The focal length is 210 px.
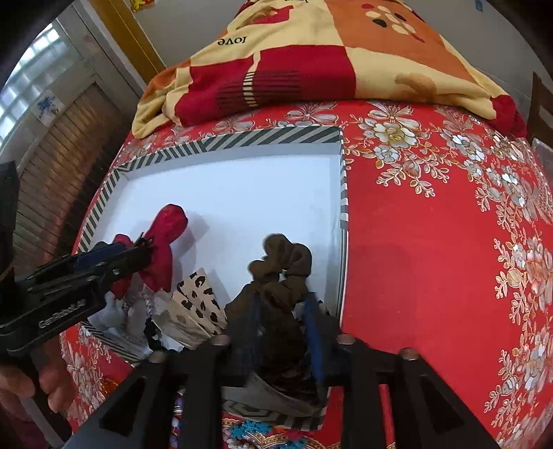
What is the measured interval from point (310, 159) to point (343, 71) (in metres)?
0.142

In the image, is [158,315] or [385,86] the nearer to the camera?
[158,315]

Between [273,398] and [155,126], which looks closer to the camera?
[273,398]

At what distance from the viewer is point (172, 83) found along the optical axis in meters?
0.272

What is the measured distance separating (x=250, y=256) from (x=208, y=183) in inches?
4.07

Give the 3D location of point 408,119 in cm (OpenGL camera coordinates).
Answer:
(16.2, 15.7, -19.6)

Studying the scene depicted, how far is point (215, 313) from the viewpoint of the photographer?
13.1 centimetres

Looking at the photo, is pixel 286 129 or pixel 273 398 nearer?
pixel 273 398

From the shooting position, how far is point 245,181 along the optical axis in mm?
204

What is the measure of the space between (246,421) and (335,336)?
11.0 cm

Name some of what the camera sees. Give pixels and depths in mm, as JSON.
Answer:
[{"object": "red floral cloth", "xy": [432, 242], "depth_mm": 140}, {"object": "brown fabric scrunchie", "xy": [277, 276], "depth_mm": 127}]

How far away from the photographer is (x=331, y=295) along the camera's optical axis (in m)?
0.144

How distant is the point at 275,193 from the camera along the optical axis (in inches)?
7.43

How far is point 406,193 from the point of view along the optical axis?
0.530 feet

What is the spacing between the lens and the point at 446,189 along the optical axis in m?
0.153

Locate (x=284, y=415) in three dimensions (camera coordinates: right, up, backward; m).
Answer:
(0.004, -0.096, -0.092)

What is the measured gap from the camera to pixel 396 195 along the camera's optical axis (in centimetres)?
16.3
